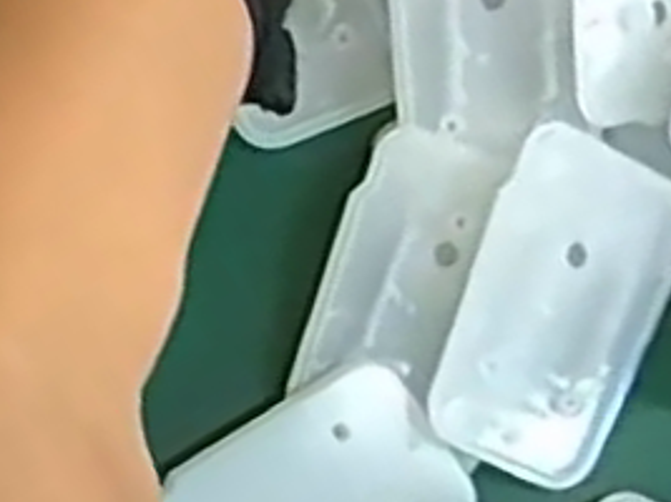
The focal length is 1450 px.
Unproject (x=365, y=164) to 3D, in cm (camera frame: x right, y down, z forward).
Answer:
(0.6, -1.8, 31.6)

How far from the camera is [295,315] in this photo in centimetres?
31.2

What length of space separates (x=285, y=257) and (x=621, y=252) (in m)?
0.069

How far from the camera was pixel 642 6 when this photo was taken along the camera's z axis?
32.5cm

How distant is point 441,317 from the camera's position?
1.010 feet

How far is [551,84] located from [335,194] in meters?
0.051

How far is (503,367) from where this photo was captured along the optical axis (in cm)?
30.8

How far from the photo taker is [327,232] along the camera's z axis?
0.314 metres

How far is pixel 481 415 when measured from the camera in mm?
304

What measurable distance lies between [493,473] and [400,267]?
4.7cm

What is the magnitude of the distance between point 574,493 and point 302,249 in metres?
0.076

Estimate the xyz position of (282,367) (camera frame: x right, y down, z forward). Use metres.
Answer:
(-0.011, 0.025, 0.309)

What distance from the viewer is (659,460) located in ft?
1.036

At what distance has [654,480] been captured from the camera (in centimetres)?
31.4

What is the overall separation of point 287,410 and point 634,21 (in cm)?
11.1

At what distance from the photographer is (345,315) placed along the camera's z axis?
309mm

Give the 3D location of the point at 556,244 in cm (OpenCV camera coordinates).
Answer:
(4.4, -0.1, 31.3)
